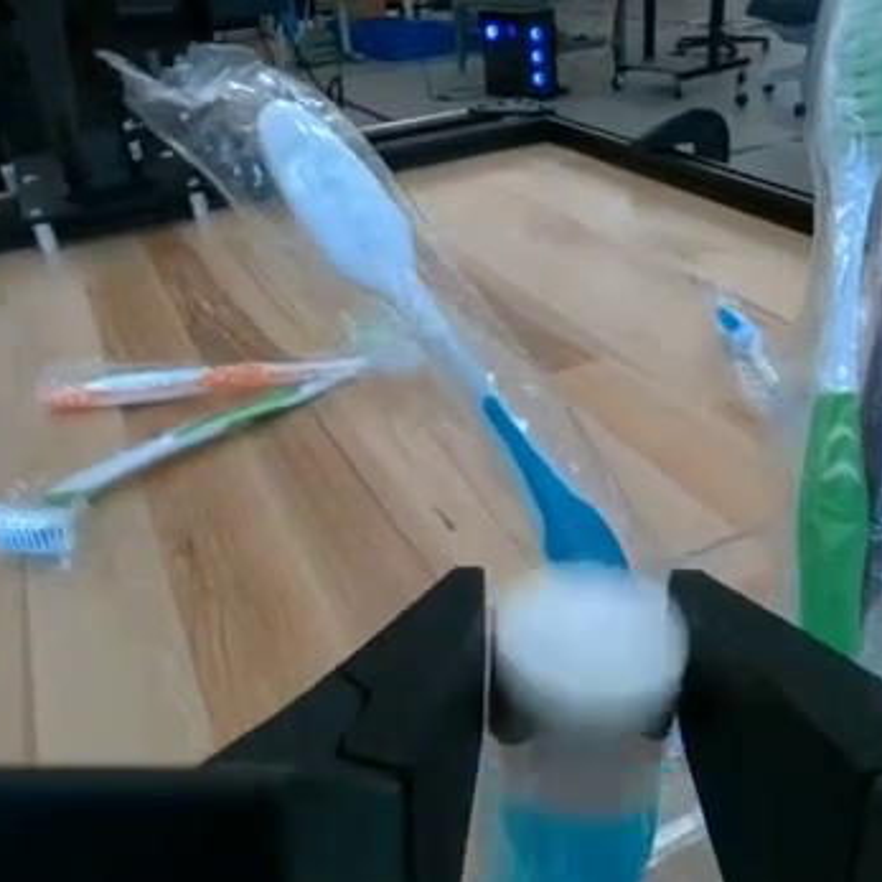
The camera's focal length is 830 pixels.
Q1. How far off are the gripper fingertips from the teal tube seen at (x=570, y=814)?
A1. Something like 1.0 inches.

